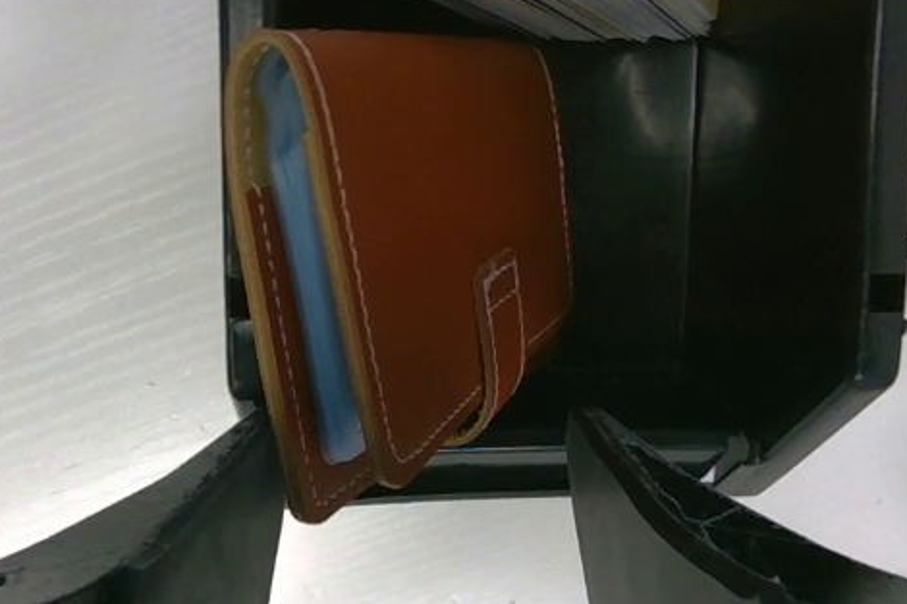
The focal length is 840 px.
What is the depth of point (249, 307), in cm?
14.0
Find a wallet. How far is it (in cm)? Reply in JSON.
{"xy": [388, 130], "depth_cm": 13.1}
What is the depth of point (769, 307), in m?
0.18
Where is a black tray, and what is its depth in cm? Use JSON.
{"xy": [736, 130], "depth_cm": 19.7}
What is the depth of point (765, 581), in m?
0.07
